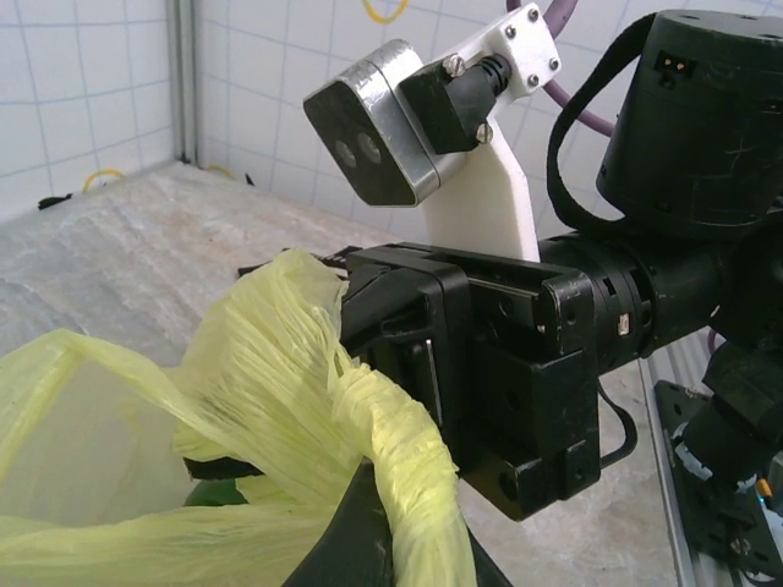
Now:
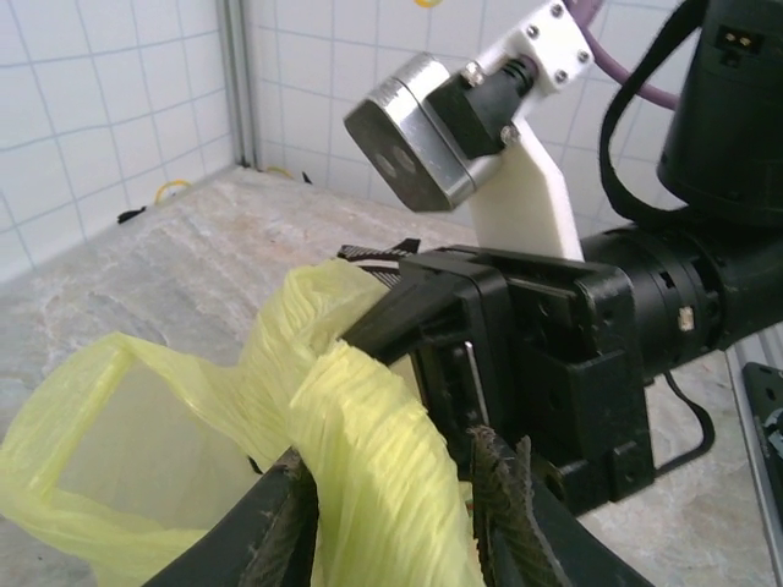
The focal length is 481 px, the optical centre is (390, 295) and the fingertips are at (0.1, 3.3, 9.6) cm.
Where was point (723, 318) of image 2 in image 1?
[654, 325]
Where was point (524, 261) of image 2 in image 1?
[482, 260]
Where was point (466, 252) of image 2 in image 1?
[419, 250]
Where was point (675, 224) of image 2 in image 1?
[613, 234]
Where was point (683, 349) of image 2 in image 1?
[618, 353]
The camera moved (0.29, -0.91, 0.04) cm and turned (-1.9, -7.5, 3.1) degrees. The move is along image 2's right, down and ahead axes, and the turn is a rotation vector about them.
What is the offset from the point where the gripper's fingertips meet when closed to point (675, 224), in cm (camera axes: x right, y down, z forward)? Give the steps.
Same point in image 1: (613, 234)
Lens distortion: small
With the camera's turn undone = (613, 234) rotated by (1.9, 7.5, -3.1) degrees = (692, 198)
Parallax in y = 198 - 224 = -26 px
Pixels from centre = 198 - 295 = -97 px
Depth = (focal length * move down - pixels from centre * move ahead) / parallax = (481 * (-0.91) - (-97) * 0.04) / (-26) = (-437.71 - (-3.88)) / (-26) = -433.83 / (-26) = 16.7 cm
Right of the camera = (x - centre x) * depth / focal length = (675 - 390) * 16.7 / 481 = 9.9 cm
Down from the camera = (y - centre y) * depth / focal length = (224 - 295) * 16.7 / 481 = -2.5 cm
Offset = (right, down, depth) - fingertips = (9.9, -2.5, 16.7) - (0.1, 3.3, 9.6) = (9.8, -5.8, 7.1) cm
Between the fingers? no
